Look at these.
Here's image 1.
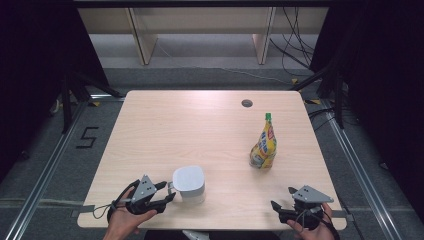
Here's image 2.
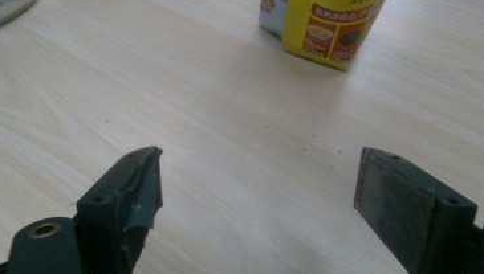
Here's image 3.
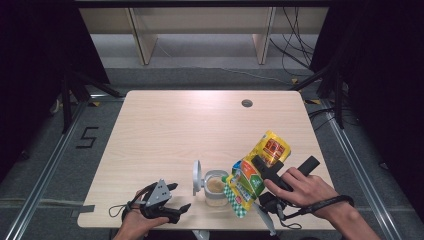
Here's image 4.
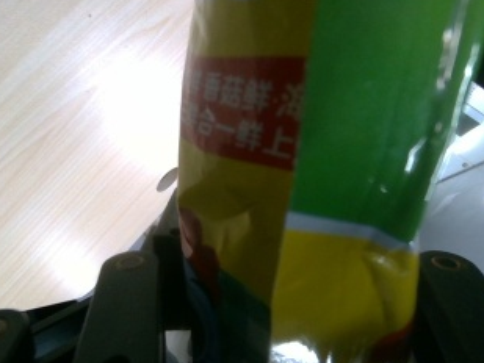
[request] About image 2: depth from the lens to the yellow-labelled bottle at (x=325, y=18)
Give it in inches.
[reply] ~6.5 in
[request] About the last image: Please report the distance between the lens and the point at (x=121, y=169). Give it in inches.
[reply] ~18.0 in
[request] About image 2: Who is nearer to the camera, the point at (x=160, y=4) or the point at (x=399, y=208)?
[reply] the point at (x=399, y=208)
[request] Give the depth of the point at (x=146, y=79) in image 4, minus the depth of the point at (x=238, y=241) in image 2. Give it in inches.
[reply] 8.7 in
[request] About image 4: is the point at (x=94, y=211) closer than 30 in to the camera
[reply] yes
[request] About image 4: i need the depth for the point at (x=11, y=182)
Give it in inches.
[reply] ~12.2 in
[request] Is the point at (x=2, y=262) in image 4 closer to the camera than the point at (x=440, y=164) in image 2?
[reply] no
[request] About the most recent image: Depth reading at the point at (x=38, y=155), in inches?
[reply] ~12.2 in
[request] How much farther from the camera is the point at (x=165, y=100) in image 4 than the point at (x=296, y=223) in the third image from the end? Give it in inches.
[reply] 10.8 in
